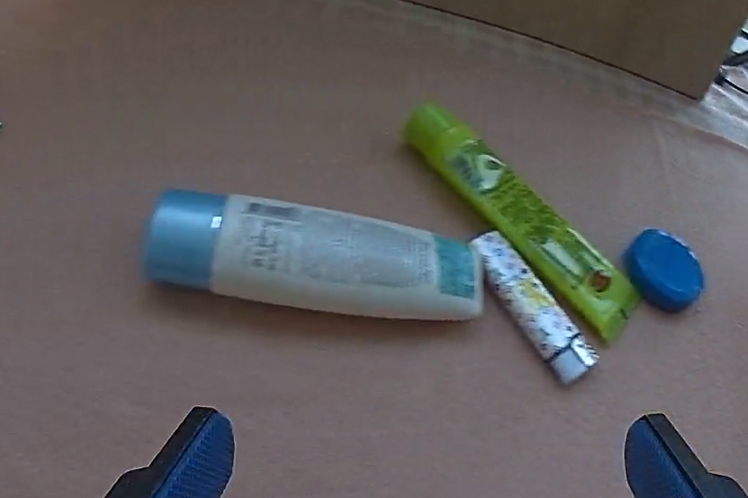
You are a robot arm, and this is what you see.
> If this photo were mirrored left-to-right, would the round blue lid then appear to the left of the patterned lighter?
Yes
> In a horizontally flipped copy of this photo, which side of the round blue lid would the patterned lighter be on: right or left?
Right
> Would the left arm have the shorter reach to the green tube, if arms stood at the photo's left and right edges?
No
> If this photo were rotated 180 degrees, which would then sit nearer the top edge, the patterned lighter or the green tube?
The patterned lighter
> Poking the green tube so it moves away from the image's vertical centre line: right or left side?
Left
